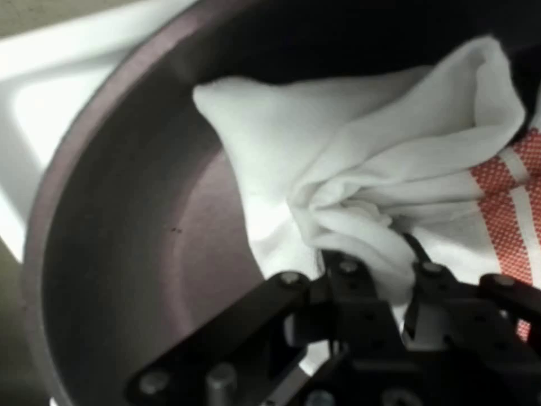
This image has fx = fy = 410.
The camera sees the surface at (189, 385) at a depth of 8 cm.
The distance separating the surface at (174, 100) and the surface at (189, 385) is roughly 10 cm.
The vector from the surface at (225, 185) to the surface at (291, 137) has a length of 5 cm.
